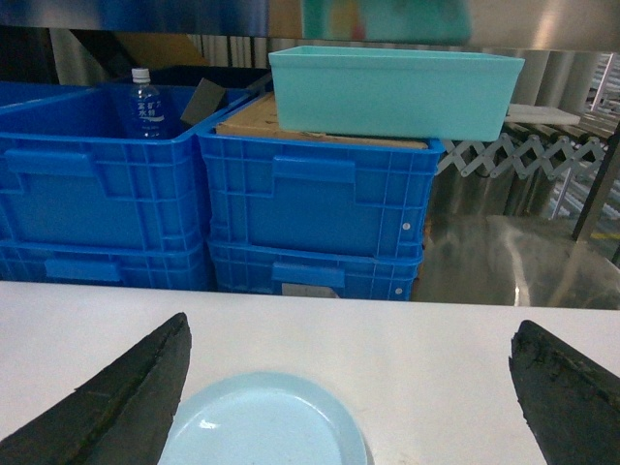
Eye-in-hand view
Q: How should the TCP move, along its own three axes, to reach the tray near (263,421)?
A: left: 6.0 cm, down: 26.1 cm, forward: 15.4 cm
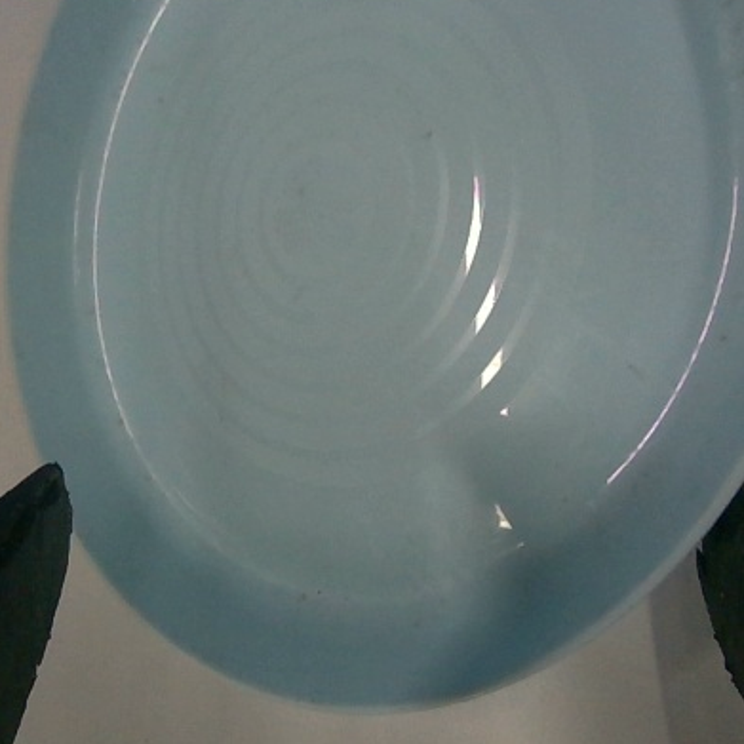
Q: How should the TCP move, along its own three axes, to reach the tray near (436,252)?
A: right: 1.3 cm, up: 1.1 cm, forward: 5.3 cm
